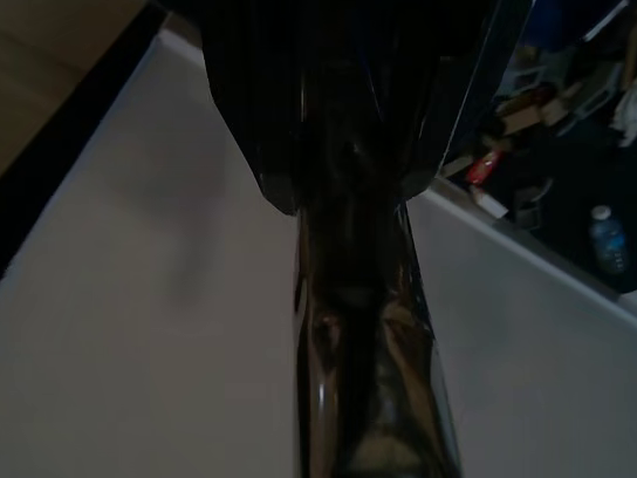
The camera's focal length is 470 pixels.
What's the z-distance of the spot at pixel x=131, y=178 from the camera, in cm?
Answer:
about 40.9 cm
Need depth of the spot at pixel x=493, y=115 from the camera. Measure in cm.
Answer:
about 85.7 cm
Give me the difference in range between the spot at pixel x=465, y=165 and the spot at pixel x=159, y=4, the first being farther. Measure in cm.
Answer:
about 17.9 cm
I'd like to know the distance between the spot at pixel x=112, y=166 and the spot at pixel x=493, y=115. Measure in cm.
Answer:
about 68.2 cm
